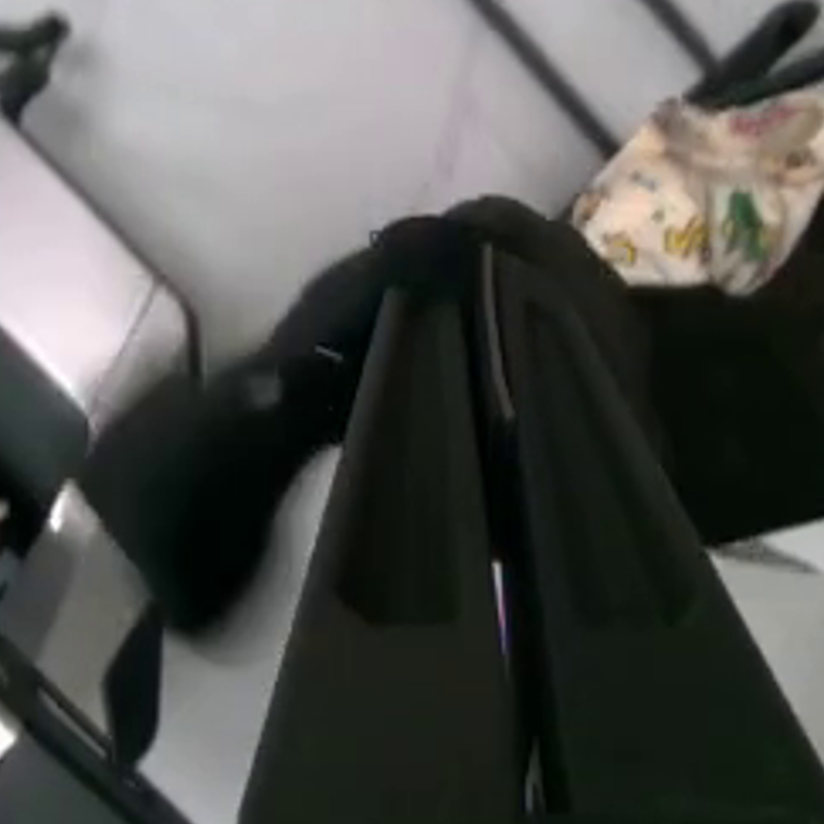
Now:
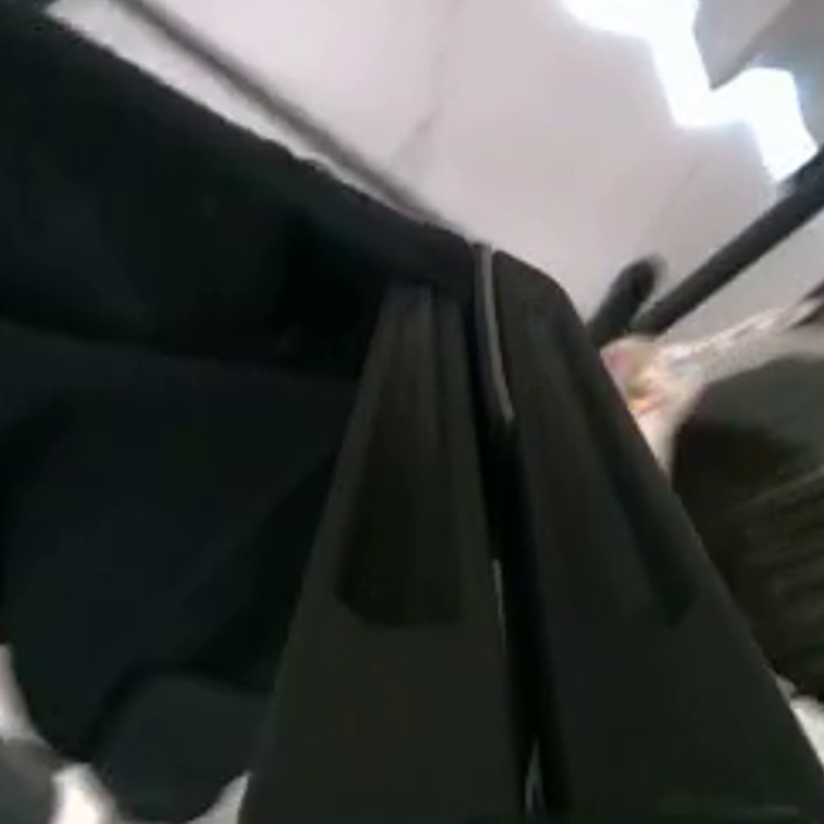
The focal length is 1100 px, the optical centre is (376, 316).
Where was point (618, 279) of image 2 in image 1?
[771, 14]
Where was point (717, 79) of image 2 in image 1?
out of view
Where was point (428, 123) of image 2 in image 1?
out of view
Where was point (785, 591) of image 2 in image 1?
out of view
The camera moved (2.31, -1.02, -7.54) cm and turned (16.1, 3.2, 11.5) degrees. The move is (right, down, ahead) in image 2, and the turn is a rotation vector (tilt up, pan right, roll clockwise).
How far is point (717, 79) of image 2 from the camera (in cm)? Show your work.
In image 1: out of view, so can't triangulate
Depth by eye ≈ 133.1 cm
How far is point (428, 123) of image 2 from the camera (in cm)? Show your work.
In image 1: out of view, so can't triangulate
Depth by eye ≈ 126.1 cm
